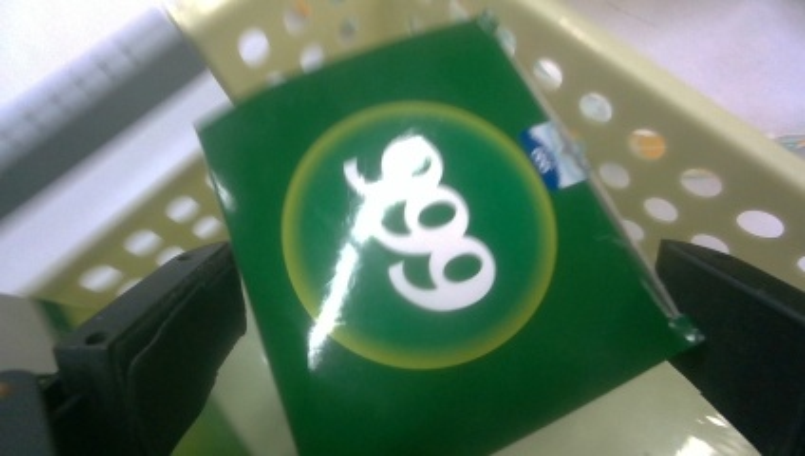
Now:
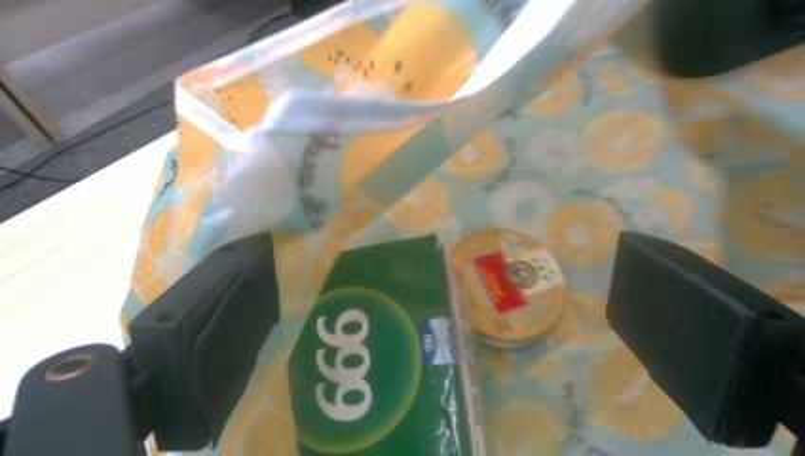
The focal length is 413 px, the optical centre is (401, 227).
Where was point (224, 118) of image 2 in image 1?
out of view
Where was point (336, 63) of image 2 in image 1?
out of view
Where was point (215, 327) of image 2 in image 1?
on the gripper
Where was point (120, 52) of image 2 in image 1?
out of view
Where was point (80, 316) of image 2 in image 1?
out of view
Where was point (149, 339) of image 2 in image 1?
on the gripper
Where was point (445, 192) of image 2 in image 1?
out of view
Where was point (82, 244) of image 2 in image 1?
out of view
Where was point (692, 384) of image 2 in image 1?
on the gripper
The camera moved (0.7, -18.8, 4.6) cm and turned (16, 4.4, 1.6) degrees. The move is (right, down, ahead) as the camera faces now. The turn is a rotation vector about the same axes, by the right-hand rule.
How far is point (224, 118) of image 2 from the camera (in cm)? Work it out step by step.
Same point in image 1: out of view, so can't triangulate
Depth by eye ≈ 10.8 cm
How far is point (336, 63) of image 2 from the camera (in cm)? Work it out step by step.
Same point in image 1: out of view, so can't triangulate
Depth by eye ≈ 11.4 cm
